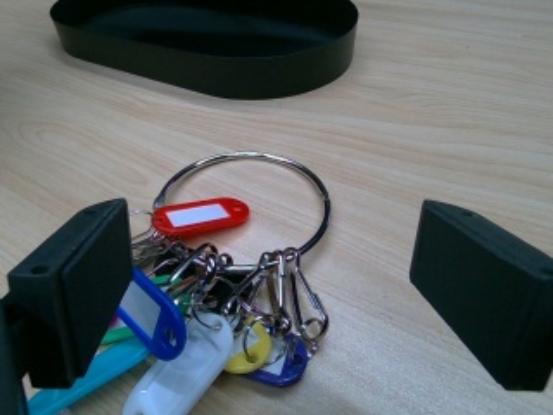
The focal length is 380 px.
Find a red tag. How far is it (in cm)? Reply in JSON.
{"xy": [187, 220], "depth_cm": 16.9}
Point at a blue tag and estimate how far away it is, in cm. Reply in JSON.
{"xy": [149, 312], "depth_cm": 12.4}
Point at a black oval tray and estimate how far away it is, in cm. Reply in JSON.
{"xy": [237, 49], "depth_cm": 32.0}
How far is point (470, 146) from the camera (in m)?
0.211
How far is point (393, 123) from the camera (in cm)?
23.1
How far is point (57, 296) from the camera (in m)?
0.065
